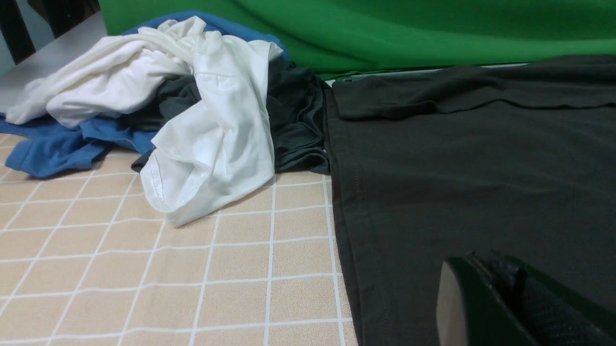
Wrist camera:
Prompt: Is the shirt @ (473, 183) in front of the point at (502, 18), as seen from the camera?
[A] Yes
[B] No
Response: [A]

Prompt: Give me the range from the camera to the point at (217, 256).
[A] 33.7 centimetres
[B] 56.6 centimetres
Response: [A]

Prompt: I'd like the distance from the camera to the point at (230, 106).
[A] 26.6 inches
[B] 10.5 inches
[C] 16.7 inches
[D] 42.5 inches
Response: [C]

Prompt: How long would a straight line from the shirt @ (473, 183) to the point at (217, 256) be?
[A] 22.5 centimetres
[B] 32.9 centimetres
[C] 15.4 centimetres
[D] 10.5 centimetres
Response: [A]

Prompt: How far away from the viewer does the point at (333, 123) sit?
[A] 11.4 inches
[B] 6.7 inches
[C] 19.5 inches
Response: [C]

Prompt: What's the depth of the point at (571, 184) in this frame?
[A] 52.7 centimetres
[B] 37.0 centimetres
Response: [B]

